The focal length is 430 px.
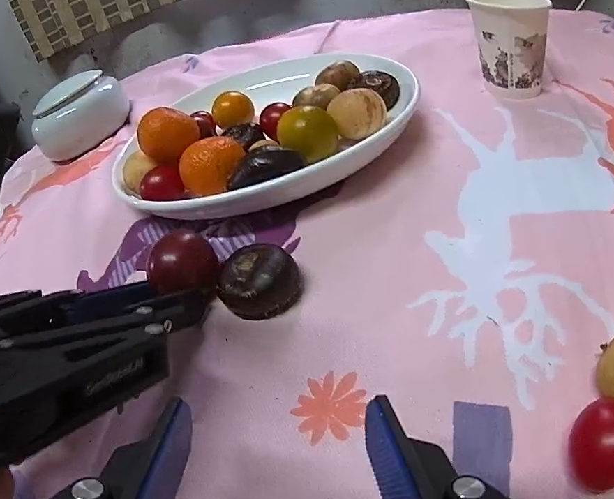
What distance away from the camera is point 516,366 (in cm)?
15.7

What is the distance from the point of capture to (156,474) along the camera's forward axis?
3.20 inches

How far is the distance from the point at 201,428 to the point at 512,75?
1.092 feet

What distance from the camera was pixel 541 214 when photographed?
8.29 inches

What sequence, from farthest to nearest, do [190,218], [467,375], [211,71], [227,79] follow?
1. [211,71]
2. [227,79]
3. [190,218]
4. [467,375]

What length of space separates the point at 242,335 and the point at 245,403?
3.9 cm

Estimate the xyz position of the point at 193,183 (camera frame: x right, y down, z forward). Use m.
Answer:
(-0.074, -0.045, 0.276)

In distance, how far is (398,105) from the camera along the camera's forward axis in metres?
0.32

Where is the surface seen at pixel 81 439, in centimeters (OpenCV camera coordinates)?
(-11.4, 9.4, 18.1)

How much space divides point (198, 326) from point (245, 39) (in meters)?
1.05

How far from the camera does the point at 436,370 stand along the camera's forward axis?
0.547 ft

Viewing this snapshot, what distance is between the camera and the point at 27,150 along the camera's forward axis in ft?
4.71

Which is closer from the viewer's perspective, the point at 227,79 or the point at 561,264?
the point at 561,264

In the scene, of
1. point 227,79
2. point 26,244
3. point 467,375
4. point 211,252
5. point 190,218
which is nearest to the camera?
point 467,375

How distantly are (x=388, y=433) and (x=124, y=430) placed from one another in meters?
0.14

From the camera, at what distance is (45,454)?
0.580 ft

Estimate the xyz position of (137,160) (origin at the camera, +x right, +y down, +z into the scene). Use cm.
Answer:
(-12.6, -6.9, 30.2)

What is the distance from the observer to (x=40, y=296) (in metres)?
0.18

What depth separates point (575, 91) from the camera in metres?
0.30

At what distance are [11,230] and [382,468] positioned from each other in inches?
17.72

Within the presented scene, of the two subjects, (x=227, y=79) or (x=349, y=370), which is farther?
(x=227, y=79)

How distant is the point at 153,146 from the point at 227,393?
184 millimetres

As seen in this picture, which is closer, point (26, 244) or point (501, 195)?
point (501, 195)
